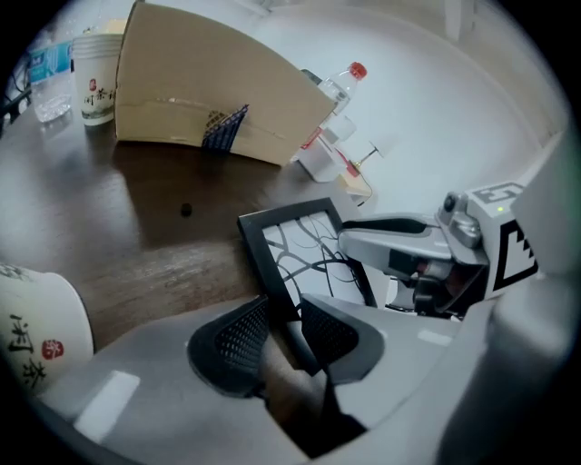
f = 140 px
| viewer distance to point [305, 168] | 29.8 cm |
| point [359, 185] camera depth | 66.5 cm |
| Euclidean point [201, 155]–point [363, 130] | 157.8 cm |
| lens-to-point [193, 139] distance | 12.6 cm |
